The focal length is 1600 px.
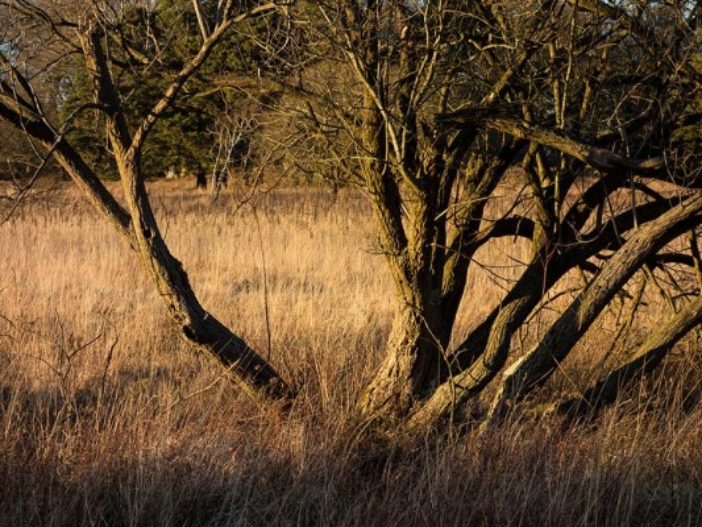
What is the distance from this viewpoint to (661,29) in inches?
348

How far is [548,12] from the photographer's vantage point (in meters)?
8.27

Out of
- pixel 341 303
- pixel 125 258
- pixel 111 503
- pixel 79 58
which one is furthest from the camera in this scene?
pixel 125 258

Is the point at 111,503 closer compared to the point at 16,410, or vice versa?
the point at 111,503

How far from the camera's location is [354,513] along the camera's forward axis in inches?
249

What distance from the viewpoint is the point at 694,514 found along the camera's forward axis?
6626mm

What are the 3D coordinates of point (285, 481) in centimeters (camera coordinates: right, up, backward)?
(-29, -96, -700)

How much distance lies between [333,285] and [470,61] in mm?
9922

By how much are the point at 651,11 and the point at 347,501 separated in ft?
11.3

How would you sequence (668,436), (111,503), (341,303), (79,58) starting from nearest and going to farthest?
(111,503) → (668,436) → (79,58) → (341,303)

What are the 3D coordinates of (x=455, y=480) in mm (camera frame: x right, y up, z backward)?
(446, -930, -6857)

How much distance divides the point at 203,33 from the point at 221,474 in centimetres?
207

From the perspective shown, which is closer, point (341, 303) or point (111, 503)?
point (111, 503)

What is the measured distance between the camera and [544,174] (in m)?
8.76

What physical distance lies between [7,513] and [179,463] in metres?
0.87

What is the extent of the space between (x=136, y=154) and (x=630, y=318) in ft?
11.1

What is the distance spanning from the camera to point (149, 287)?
57.9 ft

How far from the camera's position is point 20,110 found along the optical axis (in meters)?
7.17

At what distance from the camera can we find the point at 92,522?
5.97 metres

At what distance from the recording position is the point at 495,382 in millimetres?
9847

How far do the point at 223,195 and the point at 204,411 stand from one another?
32.7 m

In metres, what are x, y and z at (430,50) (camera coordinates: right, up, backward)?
(0.35, 0.95, -7.10)

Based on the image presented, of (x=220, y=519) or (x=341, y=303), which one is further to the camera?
(x=341, y=303)
